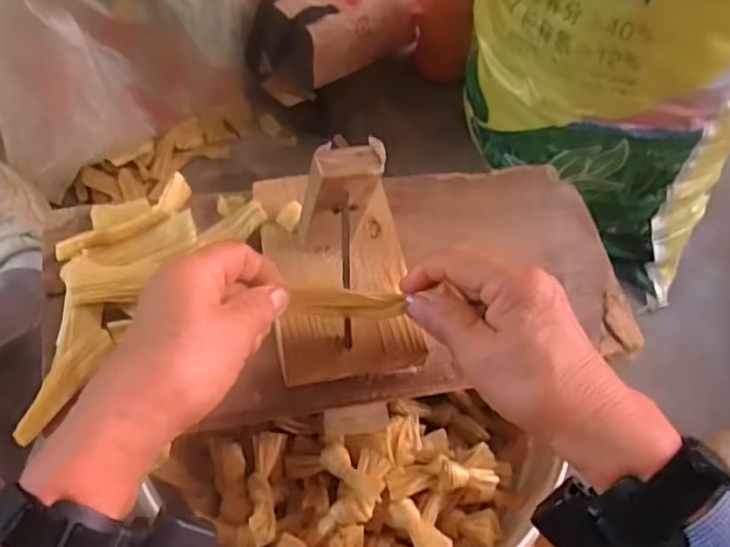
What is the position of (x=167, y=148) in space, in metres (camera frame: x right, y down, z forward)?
(-0.261, -0.164, 0.836)

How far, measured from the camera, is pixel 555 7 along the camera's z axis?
622 millimetres

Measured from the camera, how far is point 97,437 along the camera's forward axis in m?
0.27

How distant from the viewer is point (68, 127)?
73.8 cm

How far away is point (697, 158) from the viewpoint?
2.429ft

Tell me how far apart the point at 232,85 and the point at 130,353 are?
0.67m

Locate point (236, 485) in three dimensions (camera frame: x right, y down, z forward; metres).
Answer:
(-0.084, 0.138, 0.417)

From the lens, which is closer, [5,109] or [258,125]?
[5,109]

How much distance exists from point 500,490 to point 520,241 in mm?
177

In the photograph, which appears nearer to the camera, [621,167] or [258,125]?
[621,167]

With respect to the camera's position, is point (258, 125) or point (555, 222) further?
point (258, 125)

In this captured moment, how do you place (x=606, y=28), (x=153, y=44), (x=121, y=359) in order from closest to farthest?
1. (x=121, y=359)
2. (x=606, y=28)
3. (x=153, y=44)

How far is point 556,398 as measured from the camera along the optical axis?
0.31 metres

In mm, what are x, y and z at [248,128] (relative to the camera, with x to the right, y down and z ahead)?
(-165, -205, 904)

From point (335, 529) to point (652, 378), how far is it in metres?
0.56

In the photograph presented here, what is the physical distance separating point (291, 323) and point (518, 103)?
1.499 feet

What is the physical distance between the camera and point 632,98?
2.155 feet

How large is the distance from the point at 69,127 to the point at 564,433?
66.3 centimetres

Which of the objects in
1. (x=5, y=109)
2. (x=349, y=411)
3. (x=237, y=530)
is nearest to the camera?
(x=237, y=530)

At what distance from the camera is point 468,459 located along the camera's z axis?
44.7 cm

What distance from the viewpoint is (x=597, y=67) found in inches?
25.15

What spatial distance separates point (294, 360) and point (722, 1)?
18.90 inches

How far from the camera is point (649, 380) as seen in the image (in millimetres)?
821
